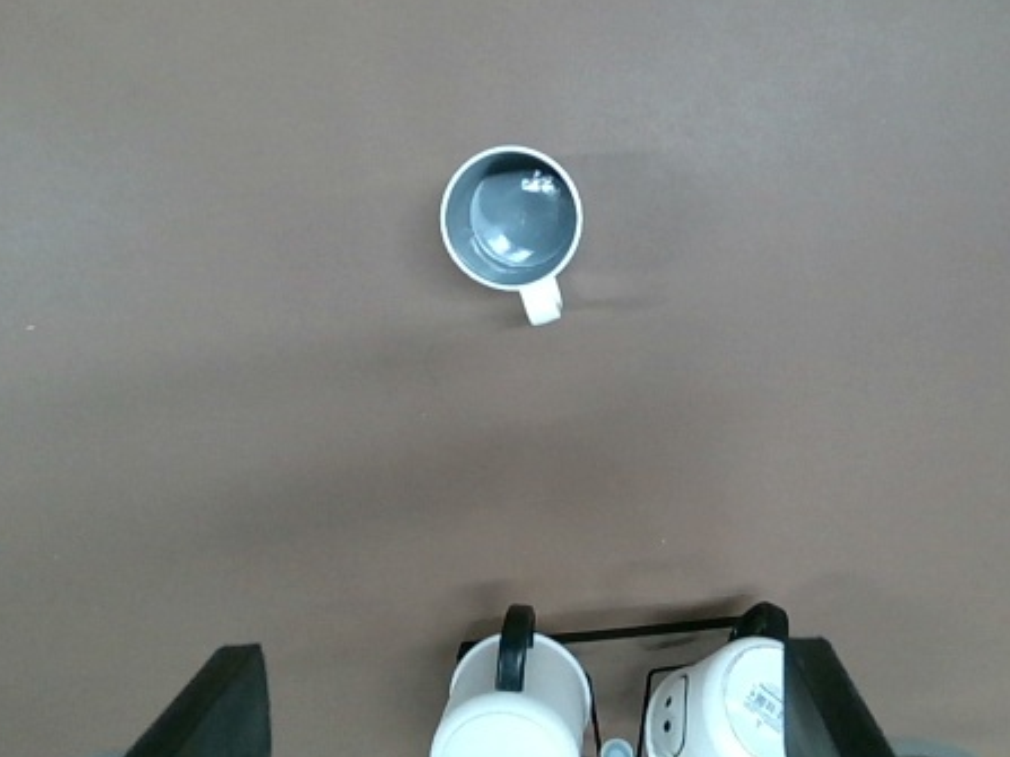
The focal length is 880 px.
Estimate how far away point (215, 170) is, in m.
0.592
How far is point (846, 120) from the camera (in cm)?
57.8
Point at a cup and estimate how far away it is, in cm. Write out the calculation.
Position in the image: (505, 753)
Endpoints: (449, 703), (579, 742)
Span in the image = √((579 − 449)² + (742 − 703)²) = 136 px
Real span ≈ 7.9 cm
Distance from the camera = focal length × real span / span in the image = 880 × 7.9 / 136 = 51.1 cm
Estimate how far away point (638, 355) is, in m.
0.608
